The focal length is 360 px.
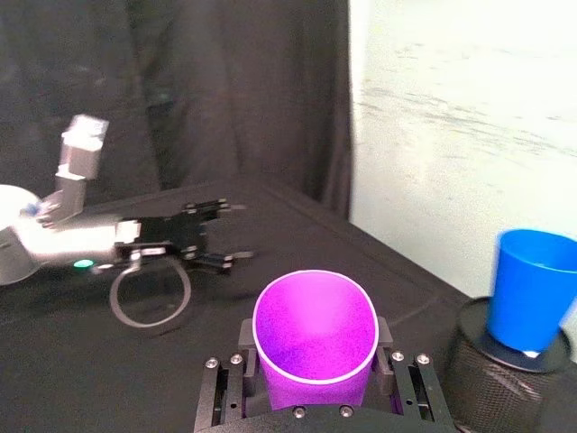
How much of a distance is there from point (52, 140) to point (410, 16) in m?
0.785

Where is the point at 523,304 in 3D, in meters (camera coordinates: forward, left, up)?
(0.254, -0.170, -0.063)

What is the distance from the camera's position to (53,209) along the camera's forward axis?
0.346 m

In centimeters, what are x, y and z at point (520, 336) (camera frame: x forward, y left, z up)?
(26.8, -17.7, -9.2)

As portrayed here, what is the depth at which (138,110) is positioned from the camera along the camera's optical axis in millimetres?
744

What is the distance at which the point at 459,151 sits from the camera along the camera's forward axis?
738 mm

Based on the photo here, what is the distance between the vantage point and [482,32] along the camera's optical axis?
0.637 m

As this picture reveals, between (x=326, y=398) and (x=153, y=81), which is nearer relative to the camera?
(x=326, y=398)

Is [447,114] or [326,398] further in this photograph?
[447,114]

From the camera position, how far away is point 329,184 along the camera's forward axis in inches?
41.13

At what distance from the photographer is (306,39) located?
0.839 metres

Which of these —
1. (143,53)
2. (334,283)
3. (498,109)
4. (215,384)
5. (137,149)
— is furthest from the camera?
(137,149)

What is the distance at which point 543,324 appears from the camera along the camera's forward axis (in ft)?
0.840

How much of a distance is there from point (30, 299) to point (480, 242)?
0.806 m

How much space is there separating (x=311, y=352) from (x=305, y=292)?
34 mm

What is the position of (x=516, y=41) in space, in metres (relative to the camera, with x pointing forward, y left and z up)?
(0.592, -0.384, 0.295)

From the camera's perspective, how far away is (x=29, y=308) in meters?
0.469

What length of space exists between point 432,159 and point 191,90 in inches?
22.09

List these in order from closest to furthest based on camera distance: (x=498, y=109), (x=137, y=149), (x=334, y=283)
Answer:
(x=334, y=283) → (x=498, y=109) → (x=137, y=149)

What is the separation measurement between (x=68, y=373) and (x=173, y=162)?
539mm

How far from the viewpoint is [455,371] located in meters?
0.310

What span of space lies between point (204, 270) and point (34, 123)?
1.700 feet

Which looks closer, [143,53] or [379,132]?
[143,53]
